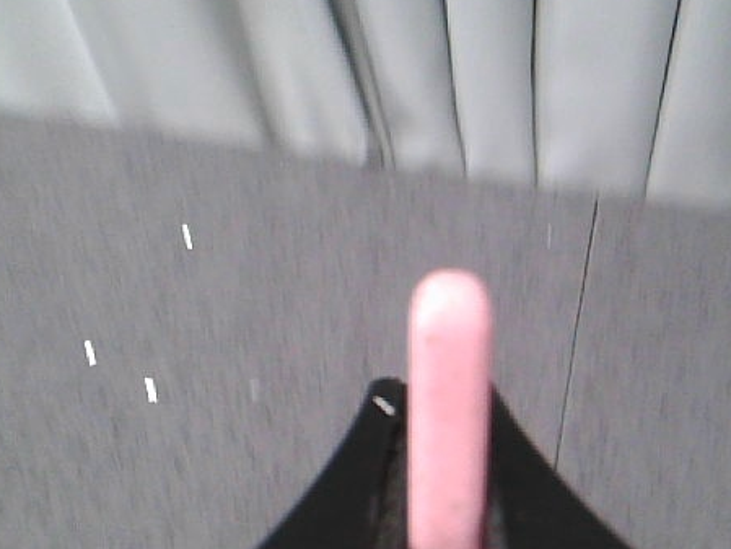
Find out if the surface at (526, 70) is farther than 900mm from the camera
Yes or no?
No.

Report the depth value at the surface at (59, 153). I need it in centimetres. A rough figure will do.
59cm.

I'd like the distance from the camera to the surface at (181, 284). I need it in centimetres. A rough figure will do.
48cm.

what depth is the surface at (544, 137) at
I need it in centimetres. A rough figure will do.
50cm.

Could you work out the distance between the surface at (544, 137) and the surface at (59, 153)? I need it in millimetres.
344mm.

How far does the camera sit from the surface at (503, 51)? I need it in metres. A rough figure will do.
0.47m.

